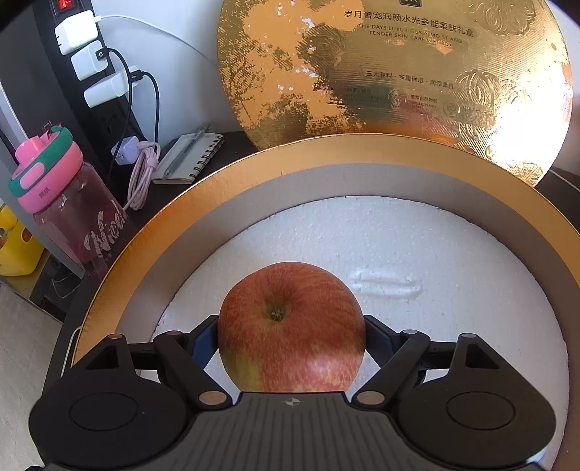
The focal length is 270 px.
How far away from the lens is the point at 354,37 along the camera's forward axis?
0.166 meters

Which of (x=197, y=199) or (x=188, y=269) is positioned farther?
(x=188, y=269)

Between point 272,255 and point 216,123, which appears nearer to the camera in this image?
point 272,255

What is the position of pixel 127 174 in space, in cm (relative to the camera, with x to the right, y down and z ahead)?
(-23.5, -11.4, 31.7)

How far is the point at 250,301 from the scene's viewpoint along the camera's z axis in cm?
11.2

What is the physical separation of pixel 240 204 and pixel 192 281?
0.243ft

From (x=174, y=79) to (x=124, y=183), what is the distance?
17.1 cm

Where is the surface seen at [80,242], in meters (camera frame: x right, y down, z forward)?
(-0.175, -0.010, 0.170)

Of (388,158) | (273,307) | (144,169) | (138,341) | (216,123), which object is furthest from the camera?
(216,123)

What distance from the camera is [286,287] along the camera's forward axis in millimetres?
115

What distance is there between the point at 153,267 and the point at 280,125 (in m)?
0.166

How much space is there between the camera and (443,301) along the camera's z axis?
17.2cm

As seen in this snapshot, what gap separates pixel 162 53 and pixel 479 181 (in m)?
0.412

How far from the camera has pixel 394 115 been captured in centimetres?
19.7

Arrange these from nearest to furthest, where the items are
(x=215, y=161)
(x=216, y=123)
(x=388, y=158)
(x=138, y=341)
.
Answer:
(x=138, y=341) → (x=388, y=158) → (x=215, y=161) → (x=216, y=123)

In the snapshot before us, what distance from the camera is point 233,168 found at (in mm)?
186

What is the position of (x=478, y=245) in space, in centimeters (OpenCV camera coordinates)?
(15.8, -0.8, 19.1)

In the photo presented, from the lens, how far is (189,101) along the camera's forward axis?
0.334 m

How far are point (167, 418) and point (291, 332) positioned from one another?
0.057 metres

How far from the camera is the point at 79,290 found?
9.56 inches

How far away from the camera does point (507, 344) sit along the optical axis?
0.144 meters

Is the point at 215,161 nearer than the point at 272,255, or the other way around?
the point at 272,255

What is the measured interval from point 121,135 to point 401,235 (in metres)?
0.364
